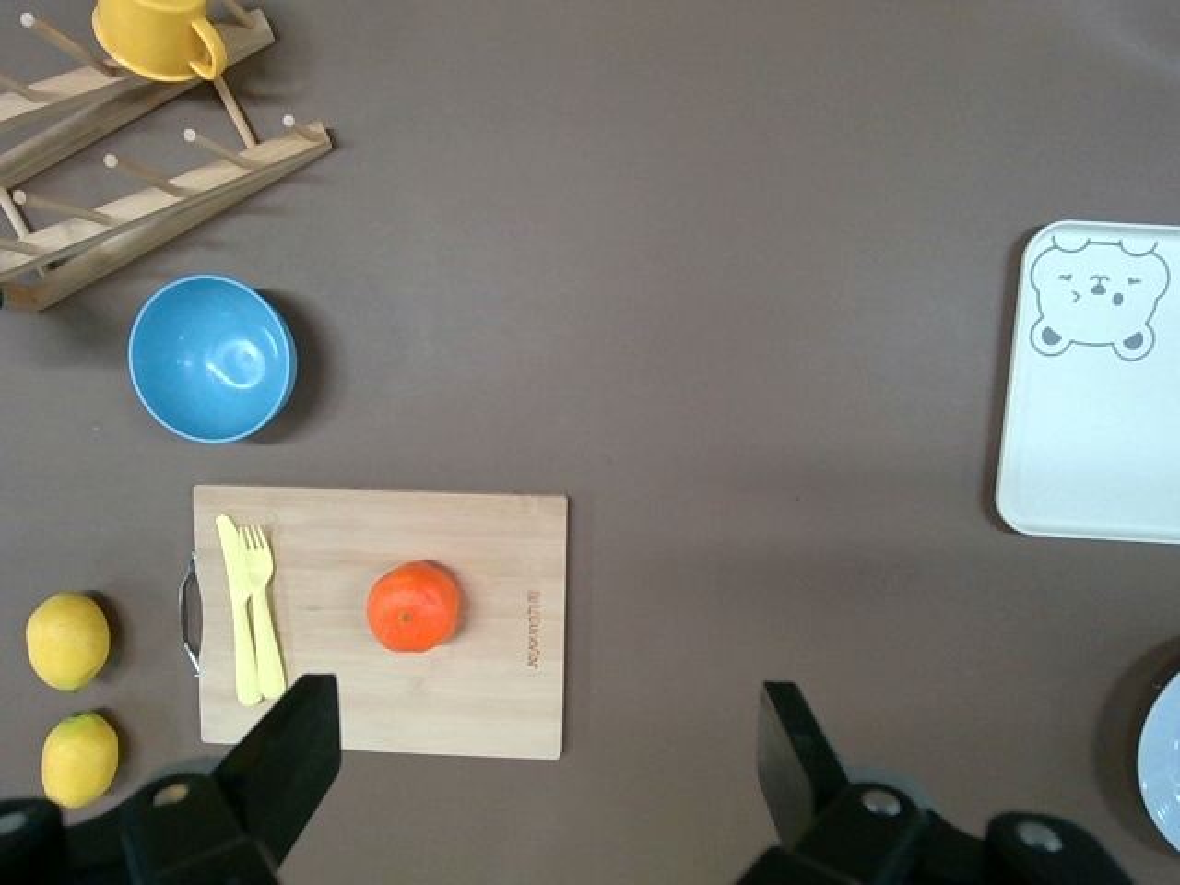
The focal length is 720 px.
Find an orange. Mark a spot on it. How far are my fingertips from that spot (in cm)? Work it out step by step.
Where the fingertips would meet: at (550, 720), depth: about 16.4 cm
Orange: at (412, 609), depth: about 57.2 cm
Forward = object depth - fingertip depth = 57.2 - 16.4 = 40.8 cm
Right of the fingertips: about -13.7 cm
Down from the fingertips: about 6.5 cm
Distance = sqrt(forward^2 + right^2 + down^2) = sqrt(40.8^2 + (-13.7)^2 + 6.5^2) = 43.5 cm
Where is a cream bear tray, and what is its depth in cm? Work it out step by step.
Pixel: (1092, 413)
Edges: (1087, 222), (1087, 537)
Apparent size = 537 - 222 = 315 px
Actual size: about 26.9 cm
Depth = focal length * actual size / apparent size = 720 * 26.9 / 315 = 61.5 cm
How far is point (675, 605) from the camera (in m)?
0.64
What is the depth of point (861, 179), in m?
0.60
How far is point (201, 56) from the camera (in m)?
0.55
